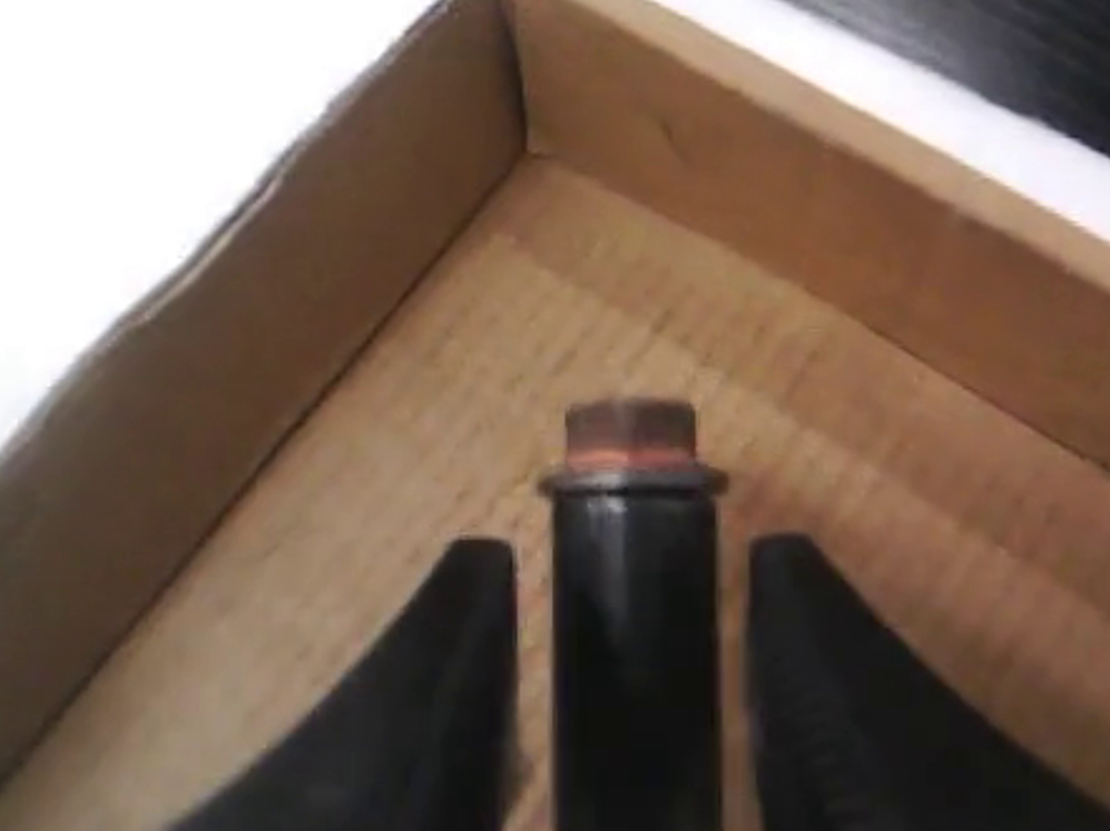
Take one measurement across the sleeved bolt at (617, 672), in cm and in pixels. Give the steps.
True size ≈ 1.5 cm
Edges: (553, 672), (719, 672)
Size in the image = 719 − 553 = 166 px
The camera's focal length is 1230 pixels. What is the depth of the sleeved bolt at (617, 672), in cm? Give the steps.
Depth = focal length × true size ÷ size in the image = 1230 × 1.5 ÷ 166 = 11.1 cm
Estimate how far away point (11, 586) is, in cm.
14.8
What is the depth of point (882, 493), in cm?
17.0
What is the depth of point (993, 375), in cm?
16.7
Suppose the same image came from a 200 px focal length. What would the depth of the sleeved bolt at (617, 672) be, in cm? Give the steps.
Depth = focal length × true size ÷ size in the image = 200 × 1.5 ÷ 166 = 1.8 cm
